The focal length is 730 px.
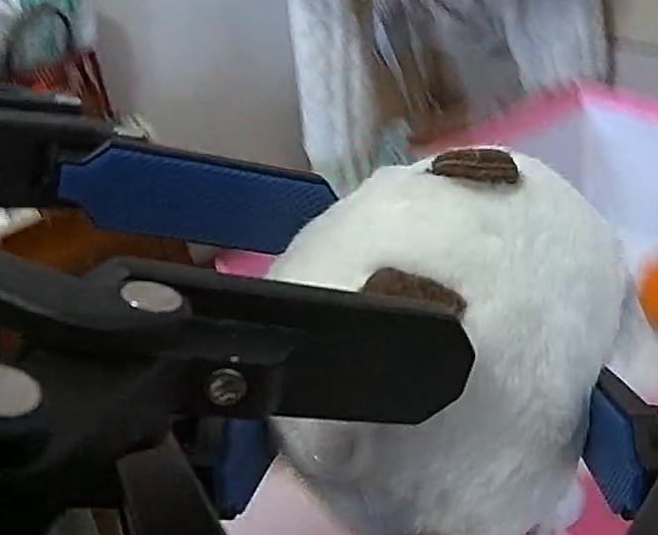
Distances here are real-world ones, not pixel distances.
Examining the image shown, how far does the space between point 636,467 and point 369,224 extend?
0.057 m

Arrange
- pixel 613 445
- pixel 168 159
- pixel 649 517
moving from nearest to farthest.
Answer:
1. pixel 649 517
2. pixel 613 445
3. pixel 168 159

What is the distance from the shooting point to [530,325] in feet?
0.370

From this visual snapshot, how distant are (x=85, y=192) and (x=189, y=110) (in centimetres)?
148.9

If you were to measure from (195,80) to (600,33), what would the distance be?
2.784 feet

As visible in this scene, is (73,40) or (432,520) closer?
(432,520)

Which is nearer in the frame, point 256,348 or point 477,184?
point 256,348

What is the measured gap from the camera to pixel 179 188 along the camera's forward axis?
151 millimetres

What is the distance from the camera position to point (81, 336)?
77 mm

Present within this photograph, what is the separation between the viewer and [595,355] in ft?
0.393

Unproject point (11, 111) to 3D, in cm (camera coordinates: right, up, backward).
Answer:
(-6.6, 3.0, -14.0)

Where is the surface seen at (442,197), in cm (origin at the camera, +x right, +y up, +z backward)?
(1.8, 1.1, -11.9)

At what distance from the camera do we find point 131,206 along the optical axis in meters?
0.150

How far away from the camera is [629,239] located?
0.483 metres

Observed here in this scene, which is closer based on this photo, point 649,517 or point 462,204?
point 649,517

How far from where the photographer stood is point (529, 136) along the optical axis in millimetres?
452

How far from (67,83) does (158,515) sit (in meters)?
1.314

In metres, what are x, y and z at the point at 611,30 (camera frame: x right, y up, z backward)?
(0.506, 0.427, -1.220)

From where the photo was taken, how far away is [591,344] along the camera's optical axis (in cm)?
11.9

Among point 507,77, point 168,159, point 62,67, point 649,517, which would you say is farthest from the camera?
point 507,77

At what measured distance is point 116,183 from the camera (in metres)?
0.147

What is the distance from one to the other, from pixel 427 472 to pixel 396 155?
1.210 m

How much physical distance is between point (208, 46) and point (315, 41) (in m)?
0.576
